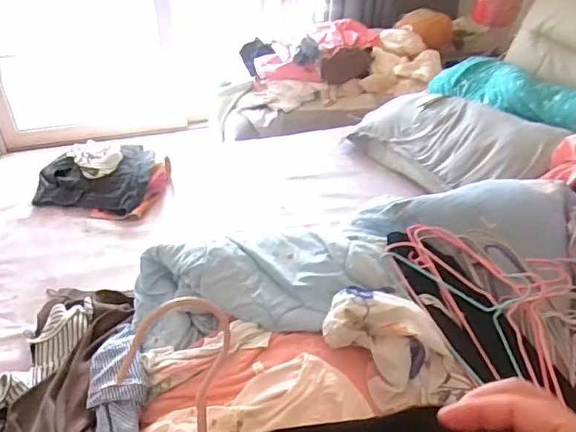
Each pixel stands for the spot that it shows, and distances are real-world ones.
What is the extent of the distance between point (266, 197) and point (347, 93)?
70.4cm

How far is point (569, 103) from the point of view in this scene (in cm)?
147.6

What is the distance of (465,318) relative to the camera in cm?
97.1

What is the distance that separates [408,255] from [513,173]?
56.5cm

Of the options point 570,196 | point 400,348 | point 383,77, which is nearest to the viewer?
point 400,348

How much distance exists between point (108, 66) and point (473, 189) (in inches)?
78.70

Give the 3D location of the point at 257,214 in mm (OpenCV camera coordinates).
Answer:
(-91, -6, 1558)

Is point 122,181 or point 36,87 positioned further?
point 36,87

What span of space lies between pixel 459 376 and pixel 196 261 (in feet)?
1.702

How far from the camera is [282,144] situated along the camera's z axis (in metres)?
1.869

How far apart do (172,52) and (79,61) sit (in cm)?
45.4

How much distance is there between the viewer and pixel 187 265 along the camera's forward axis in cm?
102.1

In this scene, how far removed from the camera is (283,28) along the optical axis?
2643mm

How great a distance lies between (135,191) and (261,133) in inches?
24.98

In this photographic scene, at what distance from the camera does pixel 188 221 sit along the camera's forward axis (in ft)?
4.902

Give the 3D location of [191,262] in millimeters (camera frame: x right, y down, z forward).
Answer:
(-190, 92, 1021)

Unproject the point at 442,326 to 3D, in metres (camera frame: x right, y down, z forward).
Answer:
(0.288, 0.205, 0.986)

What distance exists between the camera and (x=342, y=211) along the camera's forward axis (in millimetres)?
1541

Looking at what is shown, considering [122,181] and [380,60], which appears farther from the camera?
[380,60]

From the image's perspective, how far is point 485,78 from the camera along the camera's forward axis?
180.3 cm

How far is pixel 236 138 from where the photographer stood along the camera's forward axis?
6.733ft

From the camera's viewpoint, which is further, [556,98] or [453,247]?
[556,98]

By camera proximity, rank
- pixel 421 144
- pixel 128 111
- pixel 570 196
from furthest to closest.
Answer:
pixel 128 111
pixel 421 144
pixel 570 196
